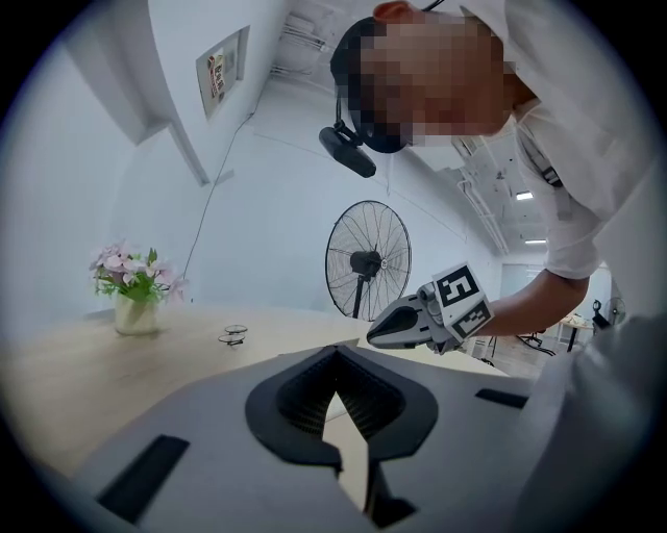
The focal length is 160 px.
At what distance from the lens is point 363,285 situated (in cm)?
107.0

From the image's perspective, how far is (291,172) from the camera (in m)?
1.335

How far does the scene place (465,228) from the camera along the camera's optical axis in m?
2.882

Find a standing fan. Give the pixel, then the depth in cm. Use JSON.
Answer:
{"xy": [368, 259], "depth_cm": 100.4}

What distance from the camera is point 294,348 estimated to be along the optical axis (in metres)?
0.328

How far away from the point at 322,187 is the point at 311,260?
2.443 feet

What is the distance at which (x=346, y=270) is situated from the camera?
97.0 centimetres

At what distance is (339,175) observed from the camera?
154.9cm

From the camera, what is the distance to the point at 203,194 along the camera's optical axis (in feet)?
3.248

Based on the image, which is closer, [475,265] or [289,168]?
[289,168]

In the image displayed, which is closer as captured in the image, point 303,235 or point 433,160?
point 303,235

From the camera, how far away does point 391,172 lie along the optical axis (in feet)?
6.170

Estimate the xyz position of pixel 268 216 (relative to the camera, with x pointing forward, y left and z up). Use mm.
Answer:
(1264, 563, 445)

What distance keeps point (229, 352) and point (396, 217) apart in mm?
1133

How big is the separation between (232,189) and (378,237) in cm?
124.0

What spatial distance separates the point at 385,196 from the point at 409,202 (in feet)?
1.557

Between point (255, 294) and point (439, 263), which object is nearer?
point (255, 294)

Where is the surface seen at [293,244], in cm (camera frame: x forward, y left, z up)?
(136.9, 36.0, 20.9)
